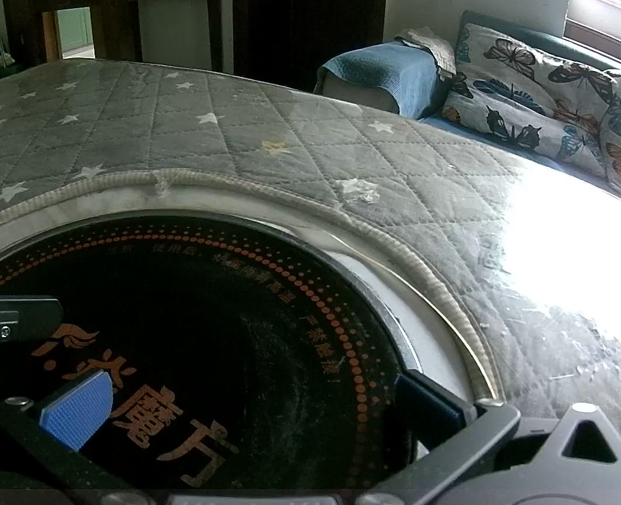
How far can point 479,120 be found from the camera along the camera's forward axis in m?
1.26

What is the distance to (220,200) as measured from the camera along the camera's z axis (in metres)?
0.25

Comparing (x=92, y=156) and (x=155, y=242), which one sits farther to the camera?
(x=92, y=156)

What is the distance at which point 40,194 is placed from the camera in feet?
0.79

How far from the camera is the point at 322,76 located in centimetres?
110.7

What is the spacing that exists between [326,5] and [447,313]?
2183mm

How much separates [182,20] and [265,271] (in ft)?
8.22

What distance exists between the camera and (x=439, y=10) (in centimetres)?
153.4

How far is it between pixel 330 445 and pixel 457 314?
0.09 m

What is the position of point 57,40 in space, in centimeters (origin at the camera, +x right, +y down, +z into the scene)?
(-211.8, -188.9, 300.4)

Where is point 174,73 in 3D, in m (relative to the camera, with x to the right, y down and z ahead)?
(-0.156, -0.215, 0.472)

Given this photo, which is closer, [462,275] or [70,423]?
[70,423]

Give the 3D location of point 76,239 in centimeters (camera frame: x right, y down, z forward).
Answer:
(-12.6, -0.8, 21.4)

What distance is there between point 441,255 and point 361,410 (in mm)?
102

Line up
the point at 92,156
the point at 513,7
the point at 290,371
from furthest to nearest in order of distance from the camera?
1. the point at 513,7
2. the point at 92,156
3. the point at 290,371

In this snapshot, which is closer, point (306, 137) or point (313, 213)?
point (313, 213)

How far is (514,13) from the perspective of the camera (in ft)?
4.55

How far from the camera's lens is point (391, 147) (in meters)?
0.33

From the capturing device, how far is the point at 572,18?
1569 millimetres

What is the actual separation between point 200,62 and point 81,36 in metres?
1.99

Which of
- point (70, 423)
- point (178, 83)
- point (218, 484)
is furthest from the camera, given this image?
point (178, 83)

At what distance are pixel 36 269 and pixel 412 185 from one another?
0.23 m

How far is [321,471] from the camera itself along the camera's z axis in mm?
130
